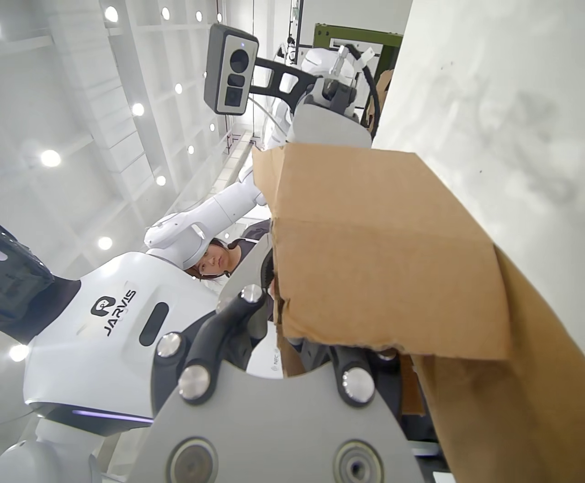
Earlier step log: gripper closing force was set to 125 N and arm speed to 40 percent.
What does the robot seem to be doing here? Handling a cardboard box.
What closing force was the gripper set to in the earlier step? The gripper's closing force was set to 125 N.
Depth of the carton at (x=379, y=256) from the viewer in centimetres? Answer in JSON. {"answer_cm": 7}
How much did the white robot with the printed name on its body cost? The photo can't show that.
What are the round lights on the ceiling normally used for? They are normally used to light up the room.
